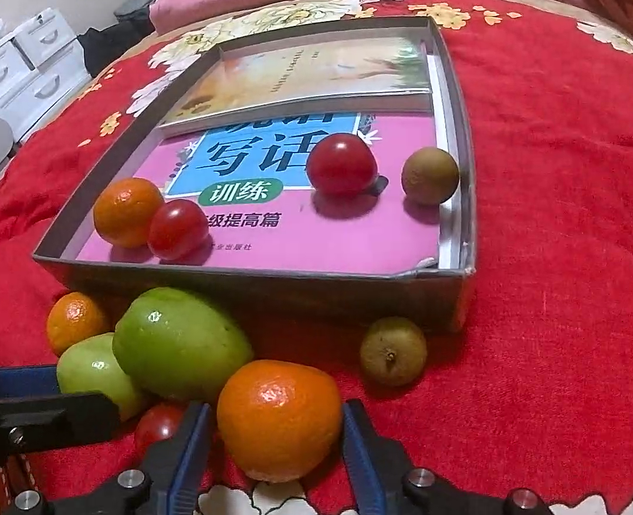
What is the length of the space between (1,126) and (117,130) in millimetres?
1099

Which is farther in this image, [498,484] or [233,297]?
[233,297]

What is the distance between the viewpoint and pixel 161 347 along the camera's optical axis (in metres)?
0.109

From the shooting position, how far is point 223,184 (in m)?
0.201

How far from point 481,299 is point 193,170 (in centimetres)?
18.5

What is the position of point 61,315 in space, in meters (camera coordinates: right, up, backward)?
(-0.127, -0.025, -0.146)

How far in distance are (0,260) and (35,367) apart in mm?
201

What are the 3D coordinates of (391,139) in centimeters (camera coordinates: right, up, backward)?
(4.3, 6.8, -19.7)

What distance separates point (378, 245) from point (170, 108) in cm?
23.5

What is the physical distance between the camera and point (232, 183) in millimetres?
200

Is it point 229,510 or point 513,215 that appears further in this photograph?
point 513,215

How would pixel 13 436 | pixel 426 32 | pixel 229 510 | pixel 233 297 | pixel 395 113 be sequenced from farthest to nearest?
pixel 426 32 → pixel 395 113 → pixel 233 297 → pixel 229 510 → pixel 13 436

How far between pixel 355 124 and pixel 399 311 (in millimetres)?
139

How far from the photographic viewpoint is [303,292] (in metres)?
0.118

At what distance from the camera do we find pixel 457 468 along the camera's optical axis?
9.0 cm

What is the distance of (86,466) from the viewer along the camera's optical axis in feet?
0.383

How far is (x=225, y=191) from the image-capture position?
0.645 feet

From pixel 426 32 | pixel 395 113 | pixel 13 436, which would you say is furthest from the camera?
pixel 426 32

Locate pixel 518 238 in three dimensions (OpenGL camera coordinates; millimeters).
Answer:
(86, 11, -137)

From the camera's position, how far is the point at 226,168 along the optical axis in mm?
212

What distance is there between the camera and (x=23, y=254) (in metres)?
0.225

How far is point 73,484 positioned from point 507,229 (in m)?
0.226

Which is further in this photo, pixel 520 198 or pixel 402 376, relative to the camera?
pixel 520 198
